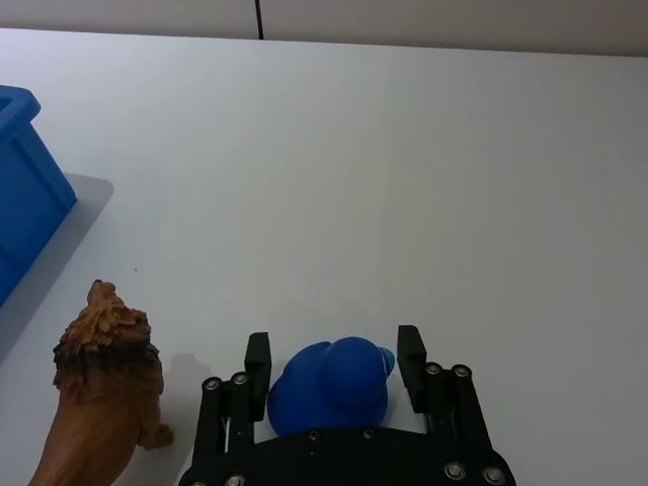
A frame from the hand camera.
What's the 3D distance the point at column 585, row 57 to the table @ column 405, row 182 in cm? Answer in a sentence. As the crow flies, the point at column 585, row 57 to the table @ column 405, row 182 is 25.5 cm.
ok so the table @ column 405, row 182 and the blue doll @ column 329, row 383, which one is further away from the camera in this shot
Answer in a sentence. Comparing the blue doll @ column 329, row 383 and the table @ column 405, row 182, the more distant object is the table.
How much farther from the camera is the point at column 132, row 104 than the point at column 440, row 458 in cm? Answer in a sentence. The additional distance from the camera to the point at column 132, row 104, beyond the point at column 440, row 458, is 23.1 cm.
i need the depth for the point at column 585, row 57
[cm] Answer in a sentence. In this image, the depth of the point at column 585, row 57 is roughly 37.1 cm.
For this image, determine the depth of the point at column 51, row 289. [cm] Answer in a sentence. The camera is separated from the point at column 51, row 289 by 21.8 cm.
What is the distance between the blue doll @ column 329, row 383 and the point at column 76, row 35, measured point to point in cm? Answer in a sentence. The blue doll @ column 329, row 383 and the point at column 76, row 35 sit about 45.7 cm from each other.
